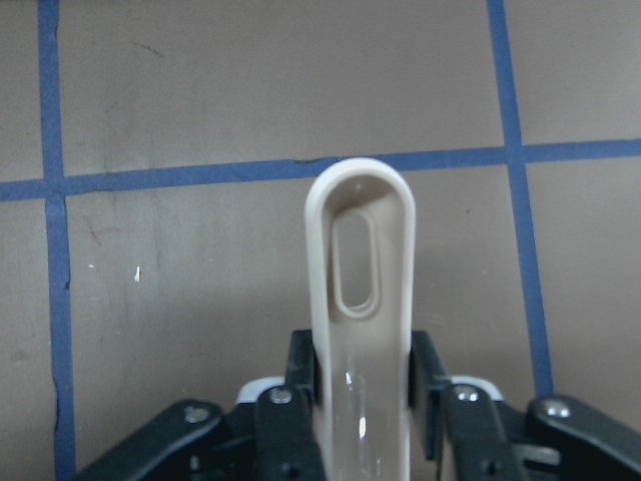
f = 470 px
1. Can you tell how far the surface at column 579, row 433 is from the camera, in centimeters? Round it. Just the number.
9
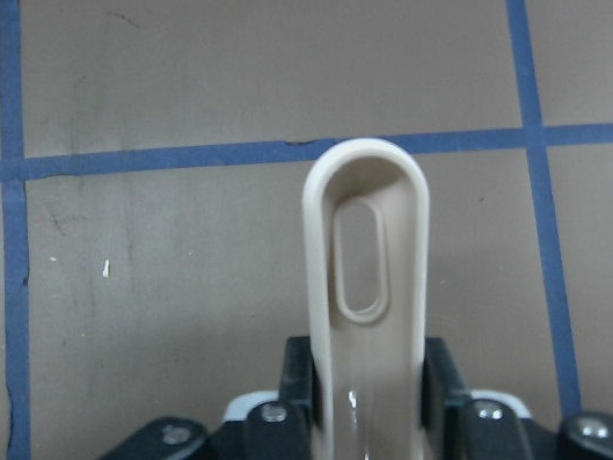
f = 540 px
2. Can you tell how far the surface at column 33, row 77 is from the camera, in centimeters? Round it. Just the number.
25
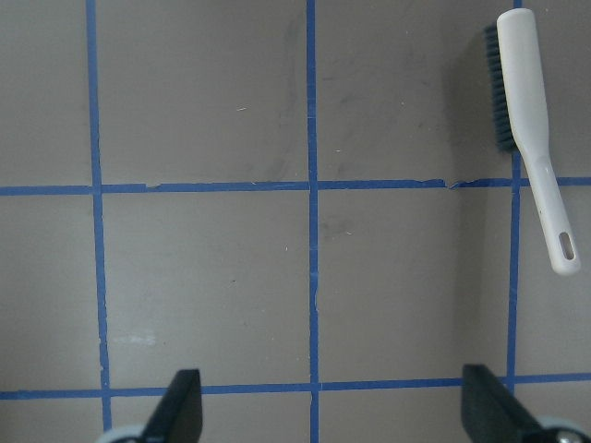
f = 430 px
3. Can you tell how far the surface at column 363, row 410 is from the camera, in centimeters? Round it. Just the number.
51
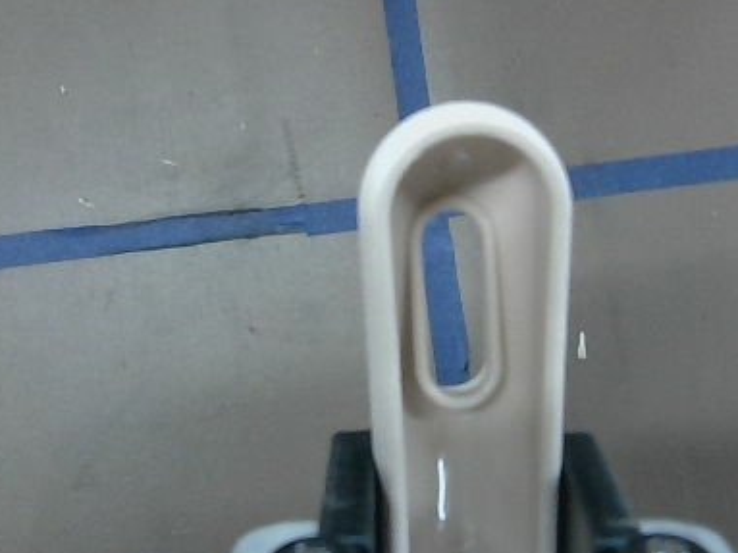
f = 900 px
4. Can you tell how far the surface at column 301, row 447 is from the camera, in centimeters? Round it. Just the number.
27
